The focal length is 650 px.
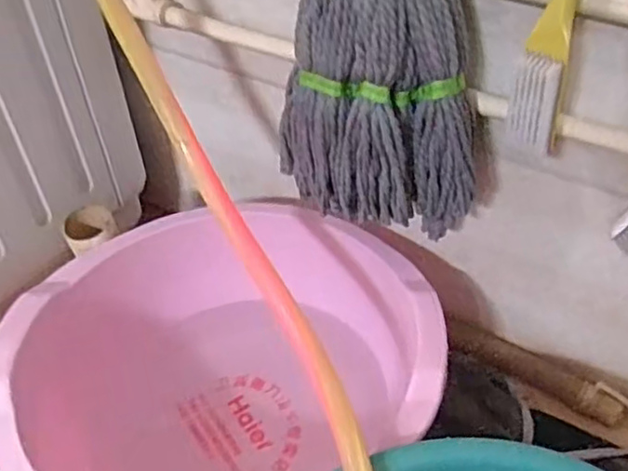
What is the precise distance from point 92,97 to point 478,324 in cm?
51.3

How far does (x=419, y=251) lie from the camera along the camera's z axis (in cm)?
78.8

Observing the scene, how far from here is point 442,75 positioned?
49.1 cm

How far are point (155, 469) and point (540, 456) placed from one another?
1.270 feet

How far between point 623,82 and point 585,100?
38 millimetres

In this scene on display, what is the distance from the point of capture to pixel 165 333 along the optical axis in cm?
76.5

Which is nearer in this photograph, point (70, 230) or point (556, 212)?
point (556, 212)

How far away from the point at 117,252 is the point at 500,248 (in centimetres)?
41.2

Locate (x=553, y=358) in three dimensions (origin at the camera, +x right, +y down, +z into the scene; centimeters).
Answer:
(29.0, 15.0, 75.2)

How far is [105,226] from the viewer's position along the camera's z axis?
750mm

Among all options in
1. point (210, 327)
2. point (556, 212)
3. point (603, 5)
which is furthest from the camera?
point (210, 327)

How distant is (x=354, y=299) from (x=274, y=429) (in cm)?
16.5

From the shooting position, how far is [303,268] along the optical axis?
2.521 ft

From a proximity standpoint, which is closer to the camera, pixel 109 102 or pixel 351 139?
pixel 351 139

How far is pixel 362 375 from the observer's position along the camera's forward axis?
0.743m

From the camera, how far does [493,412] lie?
72.7 cm

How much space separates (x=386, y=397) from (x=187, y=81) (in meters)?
0.441

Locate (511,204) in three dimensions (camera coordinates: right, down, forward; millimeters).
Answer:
(207, -33, 653)

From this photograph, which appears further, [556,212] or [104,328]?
[104,328]

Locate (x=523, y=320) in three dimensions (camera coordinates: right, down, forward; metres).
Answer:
(0.255, 0.104, 0.760)

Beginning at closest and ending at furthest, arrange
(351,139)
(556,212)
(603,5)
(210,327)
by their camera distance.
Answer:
(603,5), (351,139), (556,212), (210,327)

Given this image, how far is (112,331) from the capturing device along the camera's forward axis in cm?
72.3

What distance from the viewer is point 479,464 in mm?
521
